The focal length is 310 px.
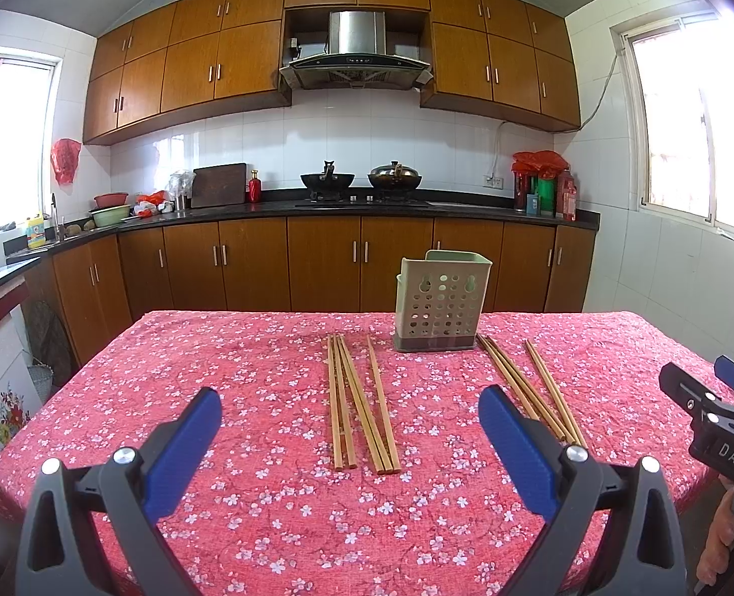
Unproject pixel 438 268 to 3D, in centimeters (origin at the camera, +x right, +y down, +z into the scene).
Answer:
(9.9, -4.1, 41.9)

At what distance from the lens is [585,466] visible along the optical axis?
5.8 centimetres

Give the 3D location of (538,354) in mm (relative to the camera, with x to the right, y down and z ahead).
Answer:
(278, 90, 441)

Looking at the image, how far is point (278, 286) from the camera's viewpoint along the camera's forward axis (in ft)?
5.382

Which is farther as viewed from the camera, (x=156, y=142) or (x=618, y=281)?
(x=156, y=142)

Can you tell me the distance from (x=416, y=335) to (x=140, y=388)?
408mm

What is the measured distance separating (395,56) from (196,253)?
5.212 feet

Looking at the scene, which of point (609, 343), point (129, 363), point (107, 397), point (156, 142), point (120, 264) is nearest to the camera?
point (107, 397)

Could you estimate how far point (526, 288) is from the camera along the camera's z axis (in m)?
1.733

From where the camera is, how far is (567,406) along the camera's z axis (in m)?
0.316

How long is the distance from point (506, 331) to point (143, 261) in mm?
1925

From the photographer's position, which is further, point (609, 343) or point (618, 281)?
point (618, 281)

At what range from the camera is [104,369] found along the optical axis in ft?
1.116

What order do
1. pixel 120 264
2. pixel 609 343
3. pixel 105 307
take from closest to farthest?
pixel 609 343, pixel 105 307, pixel 120 264

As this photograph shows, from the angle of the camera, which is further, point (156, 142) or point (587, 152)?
point (156, 142)

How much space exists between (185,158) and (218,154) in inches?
11.55

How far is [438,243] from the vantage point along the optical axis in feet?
5.297

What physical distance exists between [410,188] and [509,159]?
952mm

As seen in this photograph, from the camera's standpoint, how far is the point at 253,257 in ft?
5.170

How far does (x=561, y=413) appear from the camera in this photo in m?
0.311

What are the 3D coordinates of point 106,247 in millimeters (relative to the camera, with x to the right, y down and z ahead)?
(-1563, -316, 1362)

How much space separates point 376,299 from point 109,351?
1.406m

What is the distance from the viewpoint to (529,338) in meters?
0.510
